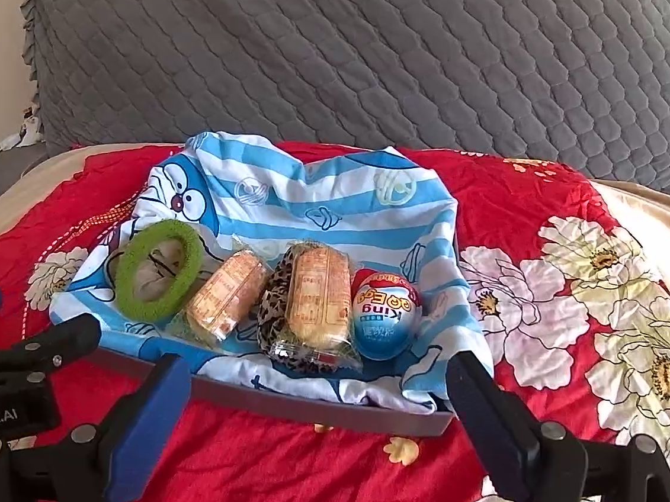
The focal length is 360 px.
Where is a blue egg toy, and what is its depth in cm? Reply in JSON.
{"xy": [385, 317], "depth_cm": 22.9}
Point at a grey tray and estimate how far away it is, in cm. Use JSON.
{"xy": [265, 406], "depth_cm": 21.3}
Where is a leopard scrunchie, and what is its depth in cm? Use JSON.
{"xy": [278, 311], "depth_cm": 24.2}
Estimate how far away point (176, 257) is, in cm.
29.2
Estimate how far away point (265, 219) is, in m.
0.39
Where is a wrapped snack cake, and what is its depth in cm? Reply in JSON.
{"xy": [227, 296], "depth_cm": 26.2}
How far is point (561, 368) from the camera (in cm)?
21.6
